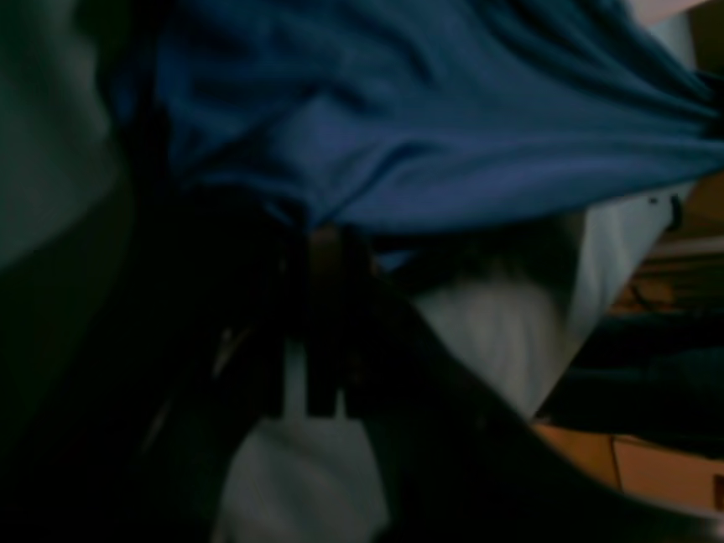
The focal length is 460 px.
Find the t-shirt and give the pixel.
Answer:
(420, 124)

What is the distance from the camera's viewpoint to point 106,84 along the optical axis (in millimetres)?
177

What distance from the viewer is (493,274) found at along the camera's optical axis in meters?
0.389

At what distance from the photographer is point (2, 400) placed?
5.52 inches

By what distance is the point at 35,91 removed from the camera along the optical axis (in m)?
0.158

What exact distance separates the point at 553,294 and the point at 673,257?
2.189 feet

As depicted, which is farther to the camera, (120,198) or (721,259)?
(721,259)

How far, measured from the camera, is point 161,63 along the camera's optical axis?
0.182 m

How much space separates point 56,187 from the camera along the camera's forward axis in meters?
0.159

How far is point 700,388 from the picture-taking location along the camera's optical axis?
0.893m

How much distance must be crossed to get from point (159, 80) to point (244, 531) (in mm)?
201

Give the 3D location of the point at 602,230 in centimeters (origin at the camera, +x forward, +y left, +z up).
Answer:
(57.8, -28.3, 4.8)

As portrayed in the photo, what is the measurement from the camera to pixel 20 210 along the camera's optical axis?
0.491 ft

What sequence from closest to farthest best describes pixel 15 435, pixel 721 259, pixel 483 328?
pixel 15 435, pixel 483 328, pixel 721 259

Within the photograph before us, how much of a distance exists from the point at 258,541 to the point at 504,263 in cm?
29.1

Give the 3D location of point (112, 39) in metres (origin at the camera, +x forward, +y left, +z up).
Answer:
(0.180, 0.103, 0.096)

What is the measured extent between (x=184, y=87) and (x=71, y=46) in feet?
0.146
